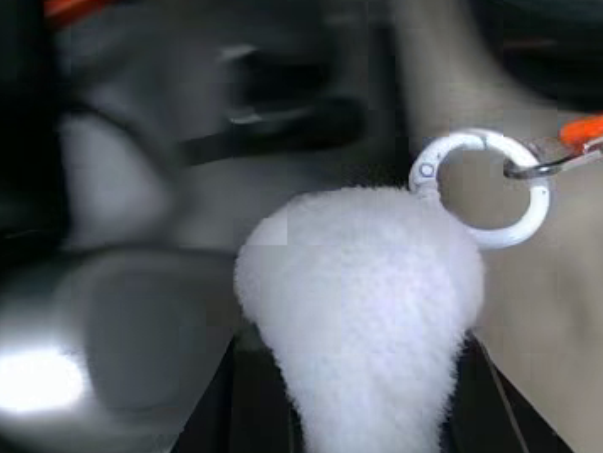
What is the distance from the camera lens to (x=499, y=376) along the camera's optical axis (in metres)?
0.076

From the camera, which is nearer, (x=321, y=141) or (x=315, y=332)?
(x=315, y=332)

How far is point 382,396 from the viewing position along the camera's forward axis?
6.9 centimetres

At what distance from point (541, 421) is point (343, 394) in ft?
0.071

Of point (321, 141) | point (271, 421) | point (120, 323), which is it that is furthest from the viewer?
point (321, 141)

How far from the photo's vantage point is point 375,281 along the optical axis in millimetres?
74

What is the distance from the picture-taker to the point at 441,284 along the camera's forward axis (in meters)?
0.077

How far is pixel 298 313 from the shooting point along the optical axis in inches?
2.95

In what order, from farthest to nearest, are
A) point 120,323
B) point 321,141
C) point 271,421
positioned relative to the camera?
point 321,141, point 120,323, point 271,421

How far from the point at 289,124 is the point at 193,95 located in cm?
15.9

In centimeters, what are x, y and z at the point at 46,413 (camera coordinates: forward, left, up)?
(23.9, 9.5, -6.9)

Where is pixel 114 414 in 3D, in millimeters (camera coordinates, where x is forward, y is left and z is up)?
(249, 72, -72)

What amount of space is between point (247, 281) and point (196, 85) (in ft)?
2.692

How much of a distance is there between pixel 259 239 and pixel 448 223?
0.079ft

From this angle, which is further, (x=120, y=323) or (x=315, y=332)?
(x=120, y=323)

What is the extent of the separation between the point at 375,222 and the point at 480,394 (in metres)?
0.023

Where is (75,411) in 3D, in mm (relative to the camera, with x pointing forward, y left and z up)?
(243, 85, -69)

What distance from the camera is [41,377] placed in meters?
0.240

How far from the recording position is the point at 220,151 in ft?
2.844

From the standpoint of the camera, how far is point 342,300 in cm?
7.4

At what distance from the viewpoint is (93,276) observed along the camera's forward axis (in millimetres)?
260

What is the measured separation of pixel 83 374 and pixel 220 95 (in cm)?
65.5
